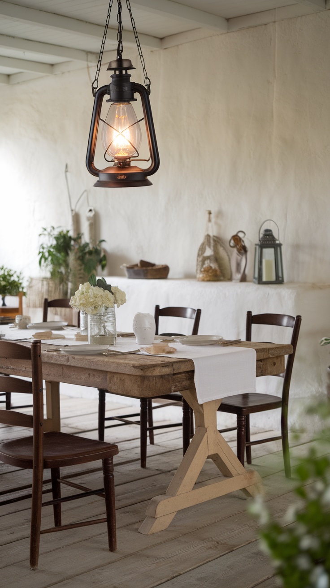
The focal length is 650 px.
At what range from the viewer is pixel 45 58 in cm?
621

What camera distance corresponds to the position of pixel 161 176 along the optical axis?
567cm

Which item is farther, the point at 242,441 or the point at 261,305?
the point at 261,305

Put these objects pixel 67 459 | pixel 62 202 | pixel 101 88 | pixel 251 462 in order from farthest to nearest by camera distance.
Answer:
pixel 62 202 > pixel 251 462 > pixel 101 88 > pixel 67 459

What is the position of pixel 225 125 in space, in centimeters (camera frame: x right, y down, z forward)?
(49, -135, 518)

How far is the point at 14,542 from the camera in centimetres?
268

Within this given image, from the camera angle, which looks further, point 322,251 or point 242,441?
point 322,251

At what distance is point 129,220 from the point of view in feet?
19.6

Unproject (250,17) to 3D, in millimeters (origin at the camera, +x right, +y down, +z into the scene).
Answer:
(649, -2105, 4926)

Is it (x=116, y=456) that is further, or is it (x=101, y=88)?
(x=116, y=456)

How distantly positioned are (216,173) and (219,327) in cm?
131

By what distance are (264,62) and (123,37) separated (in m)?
1.24

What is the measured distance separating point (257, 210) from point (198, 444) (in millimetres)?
2564

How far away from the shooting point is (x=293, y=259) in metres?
4.83

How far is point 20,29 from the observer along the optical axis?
536cm

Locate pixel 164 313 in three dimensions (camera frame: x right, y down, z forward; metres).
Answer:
(0.00, 0.12, 4.05)

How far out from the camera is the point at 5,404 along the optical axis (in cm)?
518

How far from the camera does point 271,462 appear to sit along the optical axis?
3.81m

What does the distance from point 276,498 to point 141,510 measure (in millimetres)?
674

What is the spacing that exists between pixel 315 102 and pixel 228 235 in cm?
121

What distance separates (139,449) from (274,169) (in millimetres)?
2304

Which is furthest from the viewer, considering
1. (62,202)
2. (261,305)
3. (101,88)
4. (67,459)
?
(62,202)

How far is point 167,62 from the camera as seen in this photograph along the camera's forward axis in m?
5.56
